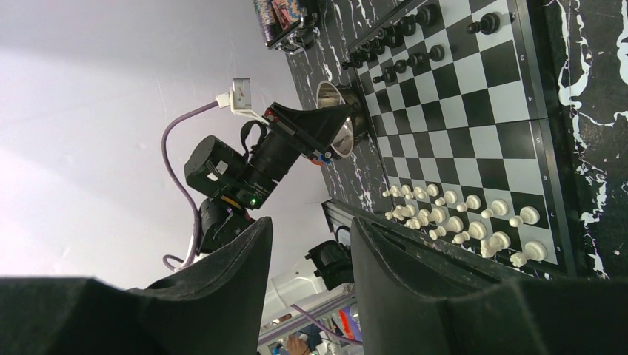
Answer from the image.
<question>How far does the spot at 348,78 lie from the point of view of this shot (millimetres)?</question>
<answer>546 millimetres</answer>
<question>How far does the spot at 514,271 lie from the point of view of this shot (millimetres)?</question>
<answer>352 millimetres</answer>
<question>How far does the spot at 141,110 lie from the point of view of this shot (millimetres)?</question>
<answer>780 millimetres</answer>
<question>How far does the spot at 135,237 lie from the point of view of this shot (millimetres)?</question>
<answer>816 millimetres</answer>
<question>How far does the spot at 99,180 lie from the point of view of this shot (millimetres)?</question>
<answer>774 millimetres</answer>
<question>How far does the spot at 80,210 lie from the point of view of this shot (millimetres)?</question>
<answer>770 millimetres</answer>
